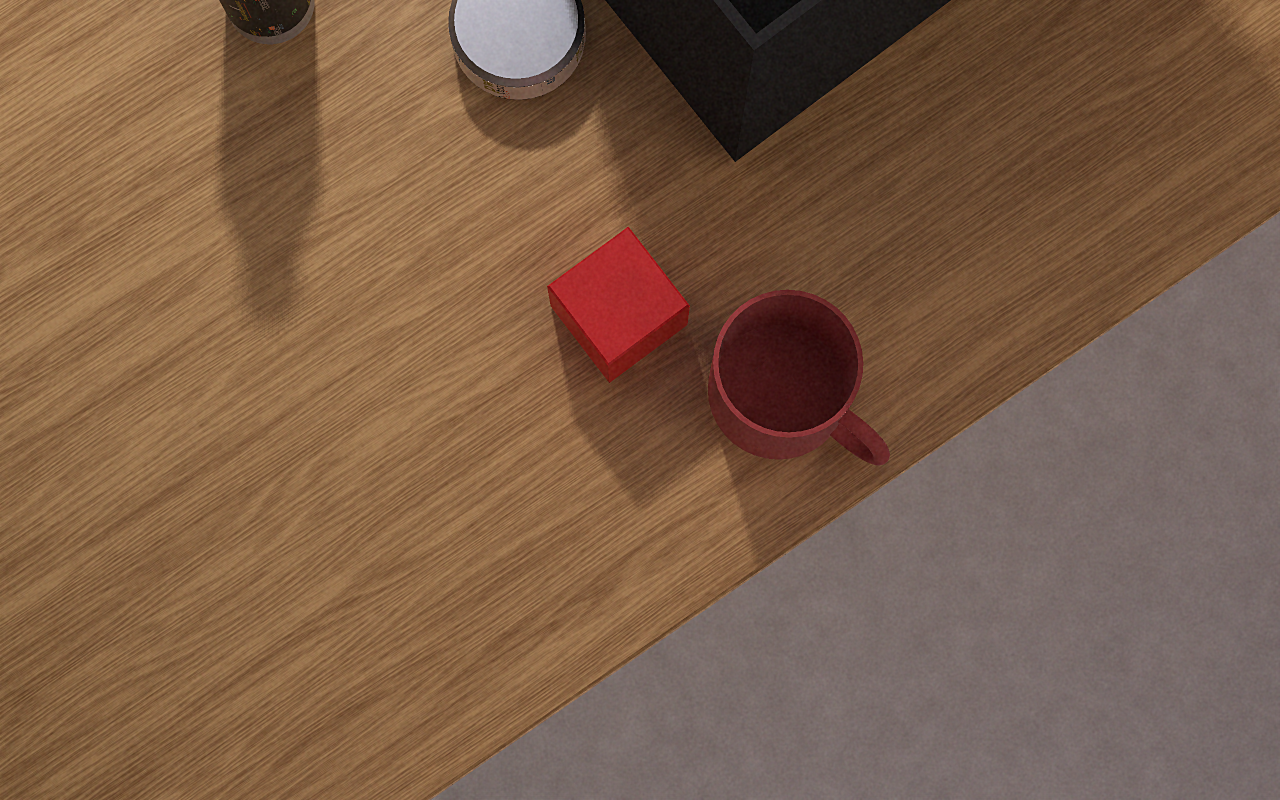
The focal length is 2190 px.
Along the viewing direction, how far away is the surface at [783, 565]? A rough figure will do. 228 centimetres
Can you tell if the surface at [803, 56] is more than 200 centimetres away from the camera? no
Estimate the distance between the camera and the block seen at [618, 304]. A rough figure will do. 131 centimetres
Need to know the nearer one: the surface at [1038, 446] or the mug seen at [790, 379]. the mug seen at [790, 379]
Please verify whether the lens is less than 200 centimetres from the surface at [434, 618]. yes
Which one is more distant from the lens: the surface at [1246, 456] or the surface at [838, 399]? the surface at [1246, 456]
